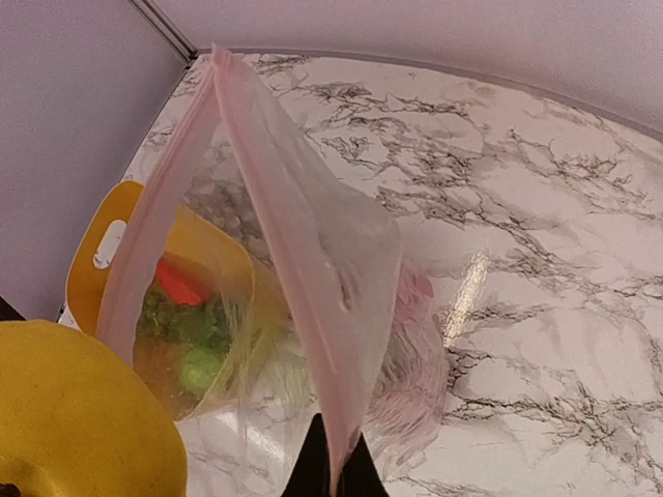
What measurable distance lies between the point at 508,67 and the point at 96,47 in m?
0.743

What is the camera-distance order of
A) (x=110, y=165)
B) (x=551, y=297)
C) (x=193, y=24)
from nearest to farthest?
(x=551, y=297) → (x=193, y=24) → (x=110, y=165)

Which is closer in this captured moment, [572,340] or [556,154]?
[572,340]

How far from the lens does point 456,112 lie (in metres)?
0.430

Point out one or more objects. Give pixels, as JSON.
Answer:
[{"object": "zipper", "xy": [267, 223]}]

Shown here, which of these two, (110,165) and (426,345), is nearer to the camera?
(426,345)

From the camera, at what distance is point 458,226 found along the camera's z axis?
386 mm

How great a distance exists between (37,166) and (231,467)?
0.628 metres

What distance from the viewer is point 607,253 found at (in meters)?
0.314

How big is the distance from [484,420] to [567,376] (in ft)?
0.329

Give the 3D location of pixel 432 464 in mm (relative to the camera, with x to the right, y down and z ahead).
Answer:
(115, 230, 316)

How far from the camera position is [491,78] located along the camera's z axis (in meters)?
0.430

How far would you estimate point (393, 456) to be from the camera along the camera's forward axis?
32.5 centimetres

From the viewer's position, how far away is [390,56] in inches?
20.03

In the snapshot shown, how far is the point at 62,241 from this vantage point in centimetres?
61.5

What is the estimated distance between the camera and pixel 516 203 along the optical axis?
1.211 ft

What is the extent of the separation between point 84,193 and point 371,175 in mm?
596

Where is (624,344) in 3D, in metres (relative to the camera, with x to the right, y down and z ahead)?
(0.324, 0.106, 0.279)
